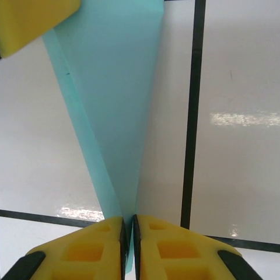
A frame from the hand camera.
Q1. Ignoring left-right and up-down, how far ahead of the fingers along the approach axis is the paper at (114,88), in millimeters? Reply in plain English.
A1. The forward distance from the fingertips along the approach axis to the paper at (114,88) is 25 millimeters.

